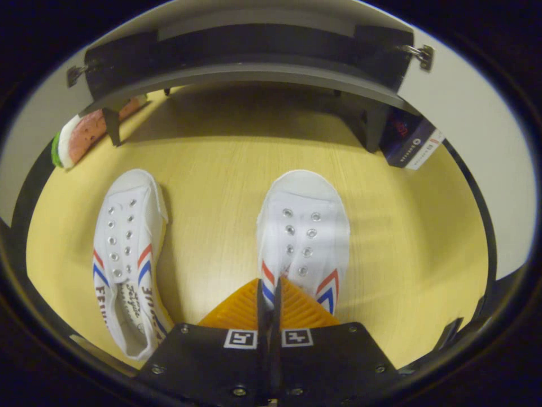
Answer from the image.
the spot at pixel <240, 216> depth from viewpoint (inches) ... 7.1
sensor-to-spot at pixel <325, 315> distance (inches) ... 3.2
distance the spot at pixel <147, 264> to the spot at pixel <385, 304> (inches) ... 9.0
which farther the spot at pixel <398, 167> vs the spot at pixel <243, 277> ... spot at pixel <398, 167>
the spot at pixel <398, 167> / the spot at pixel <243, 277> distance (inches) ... 11.5
